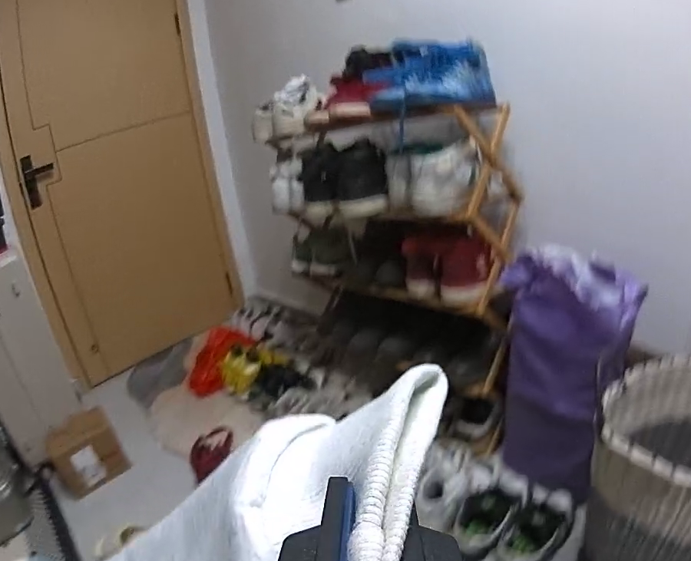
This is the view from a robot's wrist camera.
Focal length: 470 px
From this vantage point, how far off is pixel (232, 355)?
~169 centimetres
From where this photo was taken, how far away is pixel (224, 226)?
~228 centimetres
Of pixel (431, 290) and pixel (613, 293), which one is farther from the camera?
Pixel (431, 290)
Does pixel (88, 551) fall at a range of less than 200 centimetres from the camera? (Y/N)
Y
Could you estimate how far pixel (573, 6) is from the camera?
~84 centimetres
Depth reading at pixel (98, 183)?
~180 centimetres
